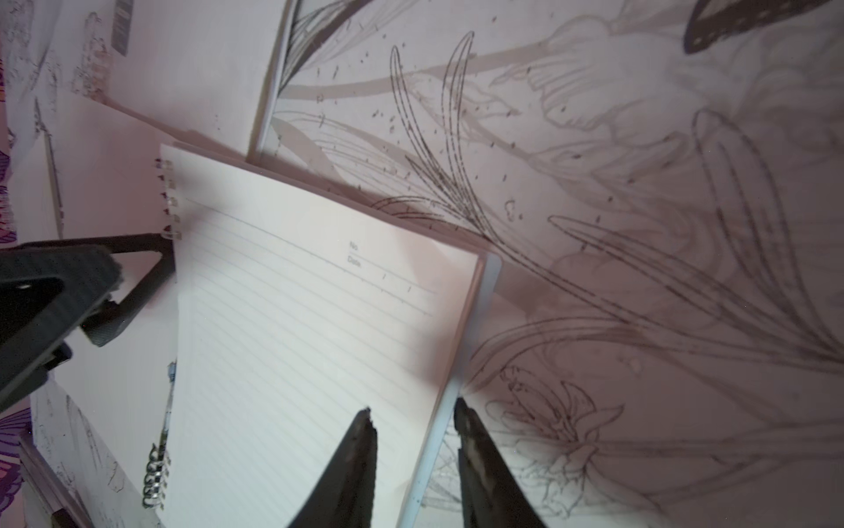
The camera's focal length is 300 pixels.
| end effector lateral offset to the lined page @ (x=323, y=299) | Left 4.1 cm. |
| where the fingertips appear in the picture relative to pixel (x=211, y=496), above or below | Above. |
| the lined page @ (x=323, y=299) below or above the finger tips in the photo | Above. |
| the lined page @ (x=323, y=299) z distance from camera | 12.9 cm. |
